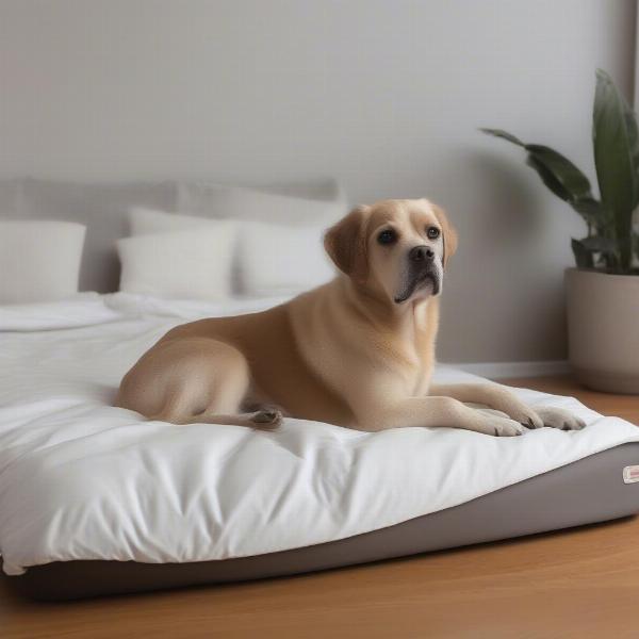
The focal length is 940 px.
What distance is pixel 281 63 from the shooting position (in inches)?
151

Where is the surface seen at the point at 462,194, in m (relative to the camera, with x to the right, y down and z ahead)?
(0.64, -0.56, 4.20)

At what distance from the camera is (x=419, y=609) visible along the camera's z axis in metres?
1.68

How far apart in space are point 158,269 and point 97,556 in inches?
77.5

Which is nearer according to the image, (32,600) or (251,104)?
(32,600)

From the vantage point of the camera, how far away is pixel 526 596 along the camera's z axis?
5.69 ft

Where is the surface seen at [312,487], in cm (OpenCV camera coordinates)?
(-1, 32, 177)

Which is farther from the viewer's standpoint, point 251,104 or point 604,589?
point 251,104

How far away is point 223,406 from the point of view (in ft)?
6.93

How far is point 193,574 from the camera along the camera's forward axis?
170cm

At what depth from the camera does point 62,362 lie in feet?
9.05

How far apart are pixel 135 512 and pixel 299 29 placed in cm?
270

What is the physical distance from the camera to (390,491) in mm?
1812

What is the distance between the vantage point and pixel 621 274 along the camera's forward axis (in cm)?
400

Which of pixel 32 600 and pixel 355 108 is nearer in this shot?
pixel 32 600

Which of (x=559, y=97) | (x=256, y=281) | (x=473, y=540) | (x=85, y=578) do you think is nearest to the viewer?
(x=85, y=578)

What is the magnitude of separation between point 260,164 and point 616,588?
250 cm

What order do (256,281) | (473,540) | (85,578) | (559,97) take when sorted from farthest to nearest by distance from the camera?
(559,97) > (256,281) > (473,540) > (85,578)

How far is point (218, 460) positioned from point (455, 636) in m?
0.54

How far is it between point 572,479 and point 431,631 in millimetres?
584

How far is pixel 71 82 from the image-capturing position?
358cm

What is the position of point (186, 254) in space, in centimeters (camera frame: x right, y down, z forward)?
(-50, -25, 352)

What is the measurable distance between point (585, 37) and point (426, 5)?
81 centimetres
